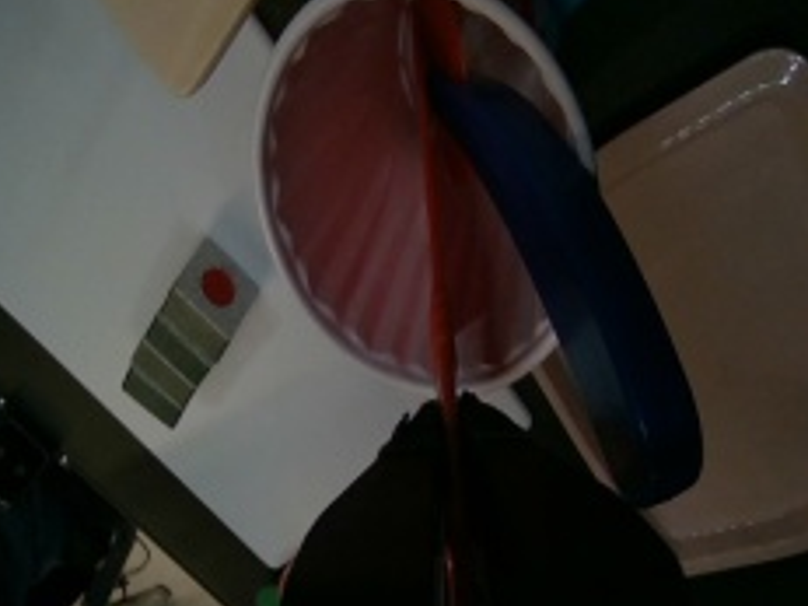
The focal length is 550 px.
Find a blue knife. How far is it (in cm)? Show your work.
Pixel: (564, 250)
Endpoints: (540, 291), (626, 250)
Apparent span = √((626 - 540)² + (291 - 250)²) = 95 px
Physical span ≈ 2.4 cm
Distance from the camera = focal length · physical span / apparent span = 550 · 2.4 / 95 = 13.9 cm
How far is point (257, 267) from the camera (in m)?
0.328
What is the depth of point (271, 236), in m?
0.173
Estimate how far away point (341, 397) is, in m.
0.366
